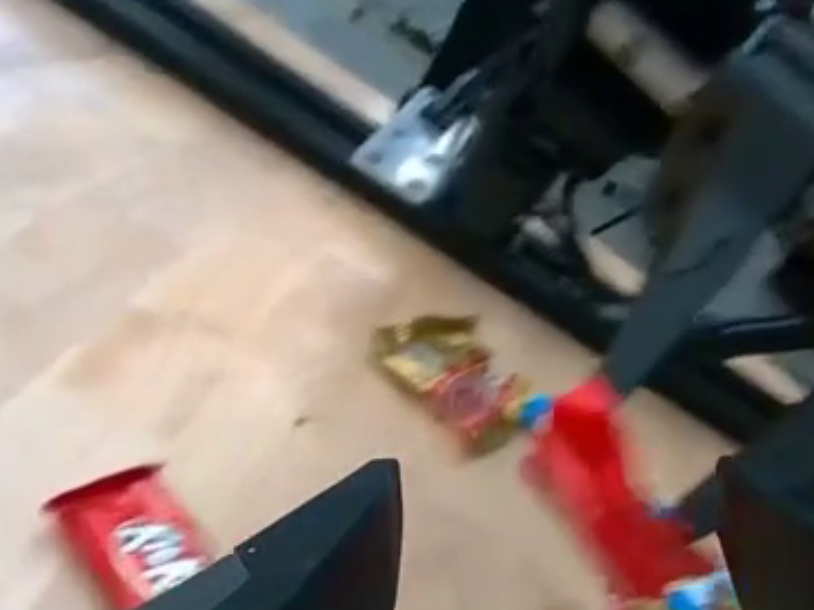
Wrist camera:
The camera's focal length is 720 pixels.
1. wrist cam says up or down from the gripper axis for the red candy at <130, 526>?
Down.
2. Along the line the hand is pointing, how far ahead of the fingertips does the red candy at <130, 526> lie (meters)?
0.084 metres.
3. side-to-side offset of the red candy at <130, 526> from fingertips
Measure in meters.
0.114 metres left.
